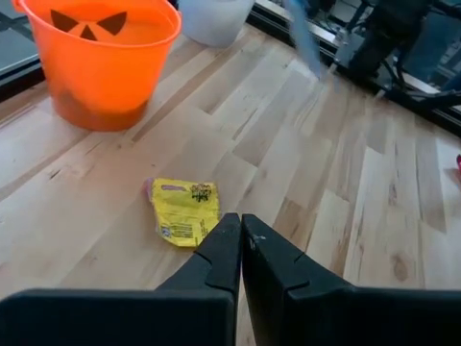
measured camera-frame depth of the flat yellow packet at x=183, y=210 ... 12.1in
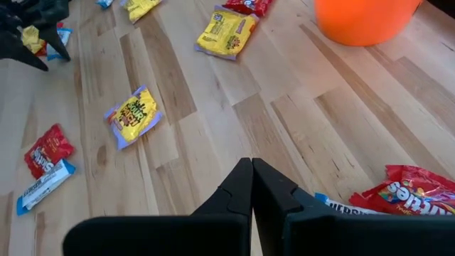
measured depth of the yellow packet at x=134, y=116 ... 12.8in
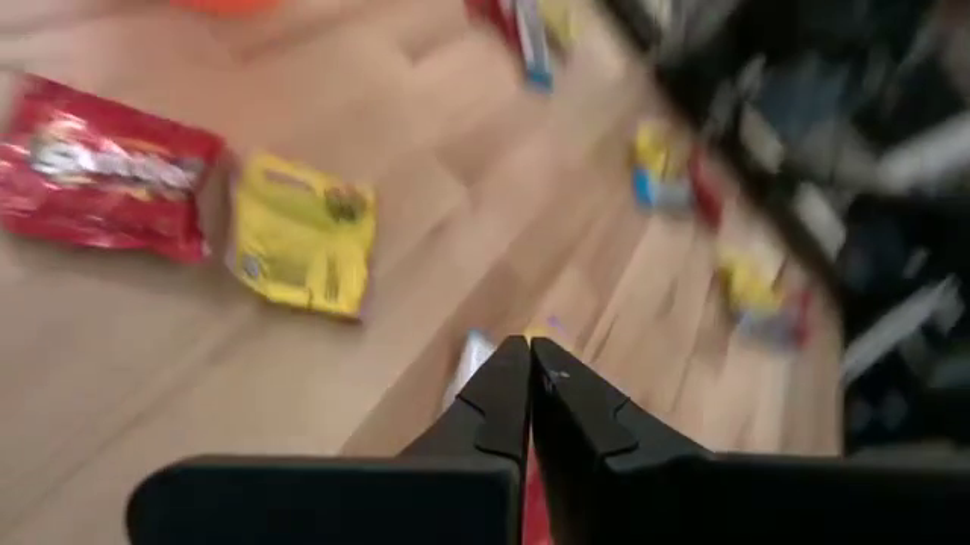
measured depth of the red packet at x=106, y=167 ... 7.8in
